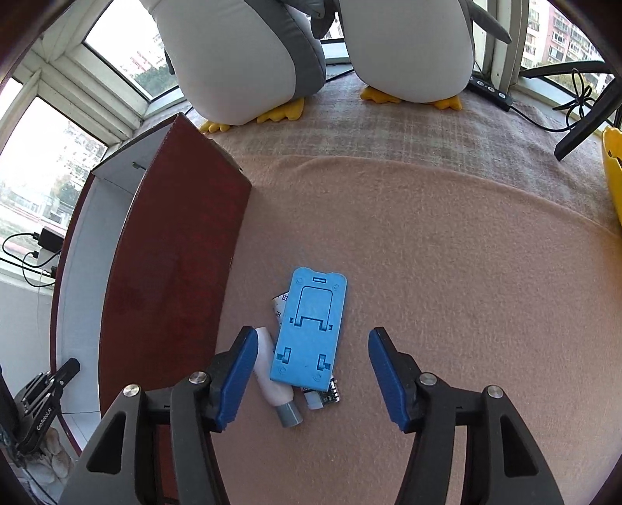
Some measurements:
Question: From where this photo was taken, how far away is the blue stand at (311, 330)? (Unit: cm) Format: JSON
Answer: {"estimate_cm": 14.6}

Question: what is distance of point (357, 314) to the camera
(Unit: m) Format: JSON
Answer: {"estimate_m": 0.154}

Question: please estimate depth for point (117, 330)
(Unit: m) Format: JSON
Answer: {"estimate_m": 0.095}

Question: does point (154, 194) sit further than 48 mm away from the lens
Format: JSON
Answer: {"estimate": true}

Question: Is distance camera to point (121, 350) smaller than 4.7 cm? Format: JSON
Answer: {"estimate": false}

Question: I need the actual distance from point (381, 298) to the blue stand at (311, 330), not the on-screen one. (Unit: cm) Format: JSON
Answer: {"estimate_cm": 5.0}

